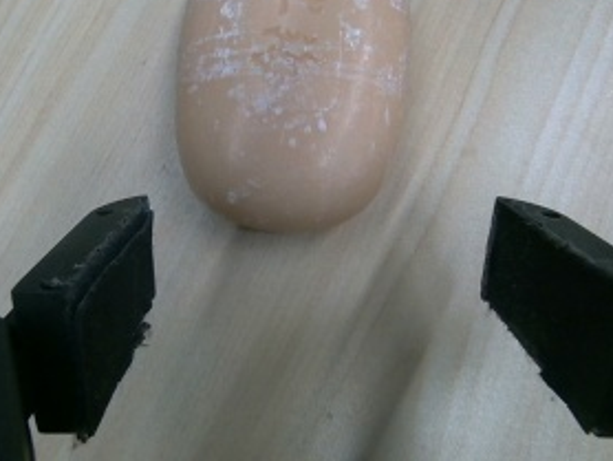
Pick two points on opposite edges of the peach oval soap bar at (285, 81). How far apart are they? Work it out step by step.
Real size ≈ 5.4 cm
Endpoints: (179, 81), (404, 81)
Size in the image = 404 - 179 = 225 px
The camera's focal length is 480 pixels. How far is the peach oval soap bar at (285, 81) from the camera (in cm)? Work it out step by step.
Distance = focal length * real size / size in the image = 480 * 5.4 / 225 = 11.5 cm
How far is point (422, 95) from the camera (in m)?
0.135
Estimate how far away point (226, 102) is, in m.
0.110
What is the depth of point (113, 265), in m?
0.075
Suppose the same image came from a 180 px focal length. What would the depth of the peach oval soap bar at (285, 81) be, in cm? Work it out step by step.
Distance = focal length * real size / size in the image = 180 * 5.4 / 225 = 4.3 cm
